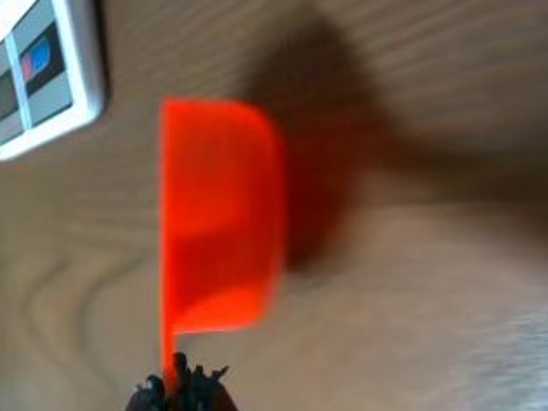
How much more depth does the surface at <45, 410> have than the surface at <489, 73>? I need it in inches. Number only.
8.9
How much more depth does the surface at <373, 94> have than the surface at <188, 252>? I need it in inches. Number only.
1.1
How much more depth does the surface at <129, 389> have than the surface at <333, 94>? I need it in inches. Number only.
4.1
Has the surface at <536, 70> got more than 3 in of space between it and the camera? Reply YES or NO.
YES.
